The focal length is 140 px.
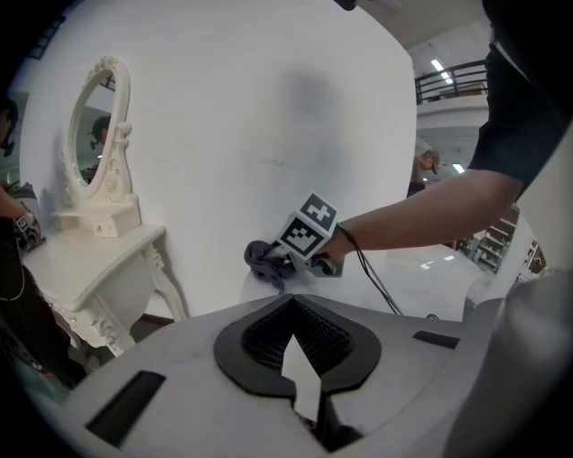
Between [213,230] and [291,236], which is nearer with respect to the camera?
[291,236]

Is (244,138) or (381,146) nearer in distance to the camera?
(244,138)

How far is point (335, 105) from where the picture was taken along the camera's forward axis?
42.2cm

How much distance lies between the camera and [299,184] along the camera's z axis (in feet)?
1.736

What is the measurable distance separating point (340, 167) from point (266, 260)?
1.600ft

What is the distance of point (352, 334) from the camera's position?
5.3 cm

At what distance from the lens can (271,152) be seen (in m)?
0.464

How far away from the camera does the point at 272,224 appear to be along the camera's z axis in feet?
1.876

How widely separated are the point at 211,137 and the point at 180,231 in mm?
393

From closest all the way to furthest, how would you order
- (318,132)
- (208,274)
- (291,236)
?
1. (291,236)
2. (318,132)
3. (208,274)

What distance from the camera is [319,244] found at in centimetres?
19.8

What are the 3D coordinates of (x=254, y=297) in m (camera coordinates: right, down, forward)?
(-0.063, 0.135, 0.252)

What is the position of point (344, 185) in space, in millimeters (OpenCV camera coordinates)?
(256, -195, 564)

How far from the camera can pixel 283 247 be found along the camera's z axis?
274 millimetres

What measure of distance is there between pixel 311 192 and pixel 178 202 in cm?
53.1

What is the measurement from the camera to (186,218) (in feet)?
1.603

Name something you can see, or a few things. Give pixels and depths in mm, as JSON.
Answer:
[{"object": "cloth", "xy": [266, 261], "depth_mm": 307}]

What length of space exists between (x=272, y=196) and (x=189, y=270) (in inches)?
20.89
